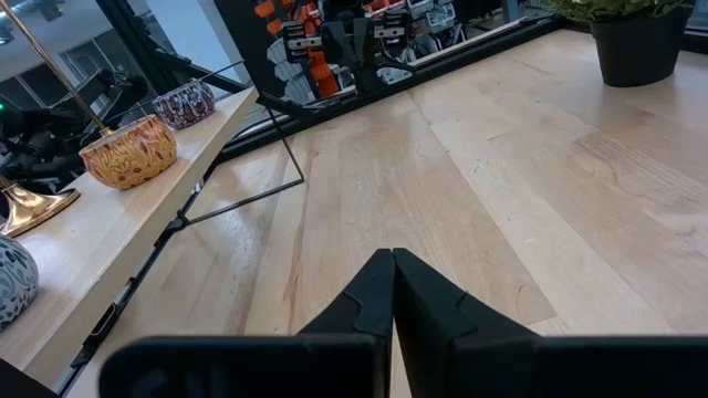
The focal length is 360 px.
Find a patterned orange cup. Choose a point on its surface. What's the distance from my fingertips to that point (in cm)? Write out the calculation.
Where the fingertips would meet: at (390, 261), depth ≈ 10.9 cm
Patterned orange cup: at (131, 155), depth ≈ 24.9 cm
Ahead = object depth - fingertip depth = 24.9 - 10.9 = 14.0 cm
Right of the fingertips ≈ -16.9 cm
Down from the fingertips ≈ -5.0 cm
Total distance = √(ahead² + right² + down²) = √(14.0² + (-16.9)² + (-5.0)²) = 22.5 cm
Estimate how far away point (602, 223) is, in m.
0.263
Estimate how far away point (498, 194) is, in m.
0.336
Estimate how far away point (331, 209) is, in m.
0.427
